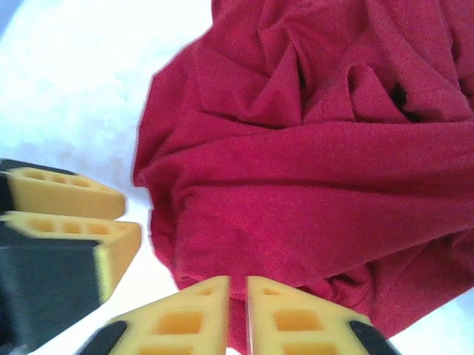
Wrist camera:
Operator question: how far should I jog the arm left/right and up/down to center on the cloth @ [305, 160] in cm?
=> right: 4.3 centimeters, then up: 0.4 centimeters
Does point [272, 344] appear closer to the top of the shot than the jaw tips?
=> no
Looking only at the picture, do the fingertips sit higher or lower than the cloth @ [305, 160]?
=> lower
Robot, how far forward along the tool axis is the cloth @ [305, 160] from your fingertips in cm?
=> 10.2 centimeters
